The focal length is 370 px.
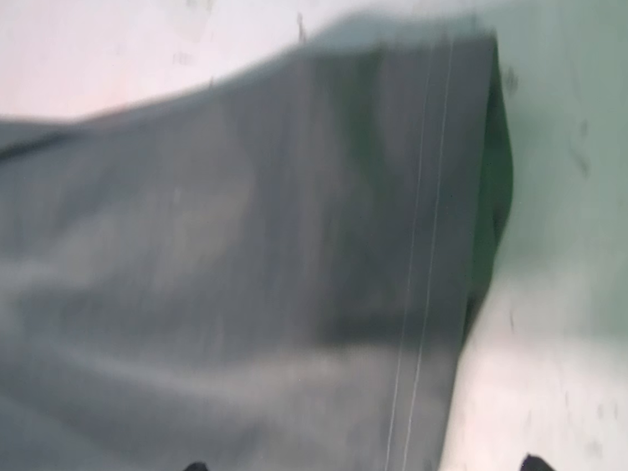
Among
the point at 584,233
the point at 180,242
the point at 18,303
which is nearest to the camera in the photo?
the point at 584,233

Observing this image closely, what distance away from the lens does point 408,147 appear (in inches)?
5.51

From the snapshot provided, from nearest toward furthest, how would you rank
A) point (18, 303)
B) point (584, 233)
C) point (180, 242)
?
point (584, 233)
point (180, 242)
point (18, 303)

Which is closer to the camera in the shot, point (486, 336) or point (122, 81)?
point (486, 336)

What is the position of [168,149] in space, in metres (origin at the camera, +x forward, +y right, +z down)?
(0.178, -0.062, -0.035)

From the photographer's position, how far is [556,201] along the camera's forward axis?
121mm

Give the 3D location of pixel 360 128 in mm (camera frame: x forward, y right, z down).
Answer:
(147, 19, -38)

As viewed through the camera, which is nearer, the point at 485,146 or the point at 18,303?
the point at 485,146

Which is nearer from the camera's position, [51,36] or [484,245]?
[484,245]

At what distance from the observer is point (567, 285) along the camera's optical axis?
0.391 feet

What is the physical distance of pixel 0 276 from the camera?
211 mm

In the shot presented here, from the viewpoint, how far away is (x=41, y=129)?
0.208 m

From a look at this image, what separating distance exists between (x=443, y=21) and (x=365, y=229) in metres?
0.076

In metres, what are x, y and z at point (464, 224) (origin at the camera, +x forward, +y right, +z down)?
(0.132, 0.056, -0.003)

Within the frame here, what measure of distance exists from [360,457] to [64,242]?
0.544 ft

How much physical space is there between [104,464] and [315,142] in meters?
0.173

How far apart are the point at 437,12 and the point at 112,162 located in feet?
0.501

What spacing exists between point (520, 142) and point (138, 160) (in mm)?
160

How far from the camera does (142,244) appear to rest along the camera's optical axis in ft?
0.586

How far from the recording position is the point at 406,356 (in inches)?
5.44

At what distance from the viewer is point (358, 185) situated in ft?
0.479

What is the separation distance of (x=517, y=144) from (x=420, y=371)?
8.5cm

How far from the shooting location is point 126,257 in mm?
181
